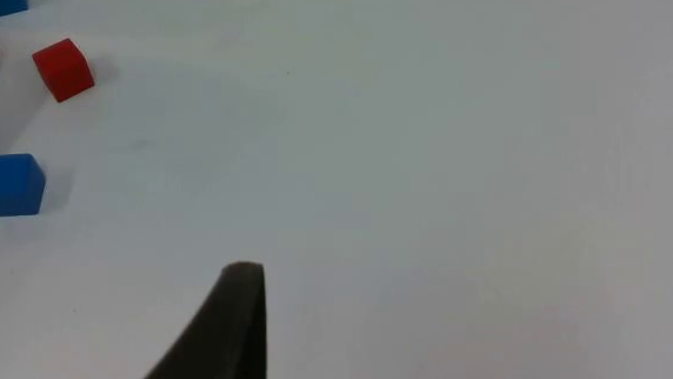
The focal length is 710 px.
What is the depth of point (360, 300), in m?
0.412
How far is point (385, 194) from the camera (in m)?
0.459
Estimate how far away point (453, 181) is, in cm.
46.3
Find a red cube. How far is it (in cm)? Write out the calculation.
Location: (62, 65)
Opposite edges: (51, 44), (76, 93)
Size in pixels = √((76 - 51)² + (93 - 44)²) = 55 px
Real size ≈ 3.8 cm
Depth = focal length × real size / size in pixels = 710 × 3.8 / 55 = 49.1 cm
